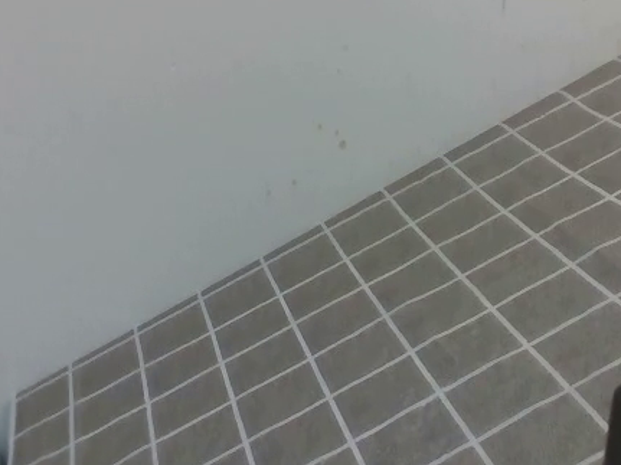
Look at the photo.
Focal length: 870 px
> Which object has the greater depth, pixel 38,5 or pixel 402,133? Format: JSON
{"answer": "pixel 402,133"}
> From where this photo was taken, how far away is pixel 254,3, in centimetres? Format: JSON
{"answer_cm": 54.3}
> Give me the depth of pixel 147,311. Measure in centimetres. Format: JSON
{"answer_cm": 61.7}
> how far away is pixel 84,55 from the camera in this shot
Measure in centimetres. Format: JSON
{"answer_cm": 52.4}
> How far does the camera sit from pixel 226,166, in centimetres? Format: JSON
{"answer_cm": 58.7}
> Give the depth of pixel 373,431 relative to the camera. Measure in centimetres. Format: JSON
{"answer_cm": 42.7}
